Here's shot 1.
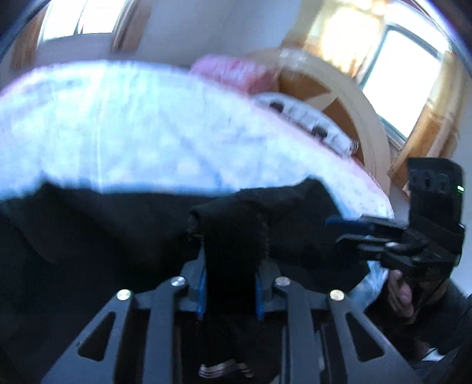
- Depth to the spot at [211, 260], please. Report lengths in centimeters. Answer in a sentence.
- The spot at [211, 260] has a depth from the camera of 9.6 cm.
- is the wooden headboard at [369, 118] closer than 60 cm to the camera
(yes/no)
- No.
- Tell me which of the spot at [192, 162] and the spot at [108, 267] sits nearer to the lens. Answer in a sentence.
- Weighing the spot at [192, 162] against the spot at [108, 267] for camera distance, the nearer is the spot at [108, 267].
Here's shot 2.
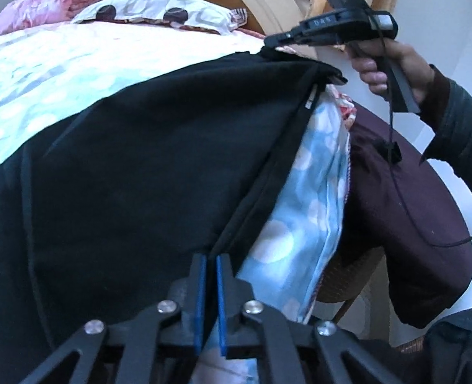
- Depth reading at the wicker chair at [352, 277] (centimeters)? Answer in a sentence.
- From the lens, the wicker chair at [352, 277] is about 47.7 cm away.
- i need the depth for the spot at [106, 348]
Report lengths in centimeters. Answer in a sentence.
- In camera coordinates, the spot at [106, 348] has a depth of 5.2 cm.
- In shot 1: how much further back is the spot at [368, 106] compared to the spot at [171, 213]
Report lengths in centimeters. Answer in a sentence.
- Along the optical axis, the spot at [368, 106] lies beyond the spot at [171, 213] by 62.4 cm.
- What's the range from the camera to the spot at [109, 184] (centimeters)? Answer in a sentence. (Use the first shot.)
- Relative to the camera, the spot at [109, 184] sits at a depth of 16.9 cm.
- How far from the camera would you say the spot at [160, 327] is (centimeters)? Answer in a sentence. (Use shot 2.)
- From the lens, the spot at [160, 327] is about 6.3 cm away.
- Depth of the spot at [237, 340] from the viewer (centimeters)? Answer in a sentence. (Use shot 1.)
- The picture puts the spot at [237, 340] at a depth of 9.5 cm.
